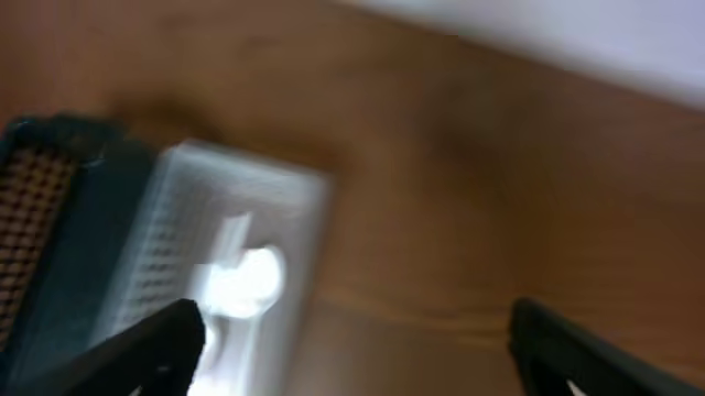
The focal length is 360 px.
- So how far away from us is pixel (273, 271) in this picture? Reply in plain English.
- Around 36.5cm.
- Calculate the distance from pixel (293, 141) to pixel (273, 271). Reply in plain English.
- They're about 14.1cm apart.
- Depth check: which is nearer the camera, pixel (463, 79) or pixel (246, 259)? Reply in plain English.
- pixel (246, 259)
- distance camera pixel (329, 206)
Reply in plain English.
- Pixel (329, 206) sits about 38.5cm away.
